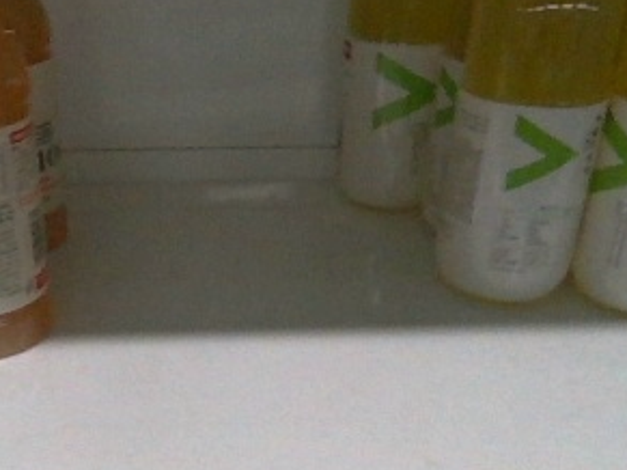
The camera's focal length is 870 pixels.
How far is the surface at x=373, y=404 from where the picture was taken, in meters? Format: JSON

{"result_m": 0.364}

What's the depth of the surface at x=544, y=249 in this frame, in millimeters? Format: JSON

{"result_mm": 425}

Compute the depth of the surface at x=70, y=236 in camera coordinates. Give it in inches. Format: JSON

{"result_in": 19.5}

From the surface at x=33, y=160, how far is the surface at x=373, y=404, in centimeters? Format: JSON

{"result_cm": 17.7}

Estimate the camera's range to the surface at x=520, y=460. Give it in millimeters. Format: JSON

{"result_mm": 337}

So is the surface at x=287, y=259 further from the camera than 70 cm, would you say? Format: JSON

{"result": false}

